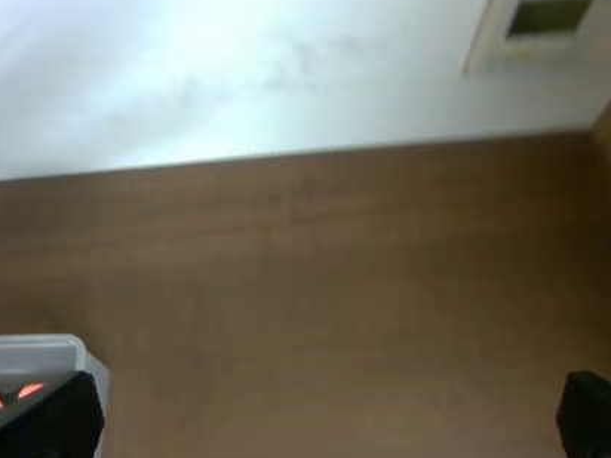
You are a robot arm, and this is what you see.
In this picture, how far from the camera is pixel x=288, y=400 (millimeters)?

Maybe 530 mm.

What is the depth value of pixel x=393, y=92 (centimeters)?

Around 59.2 cm.

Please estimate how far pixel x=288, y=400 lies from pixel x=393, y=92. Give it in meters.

~0.385 m

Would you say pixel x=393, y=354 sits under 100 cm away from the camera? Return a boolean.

true

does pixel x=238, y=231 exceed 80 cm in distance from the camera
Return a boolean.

false

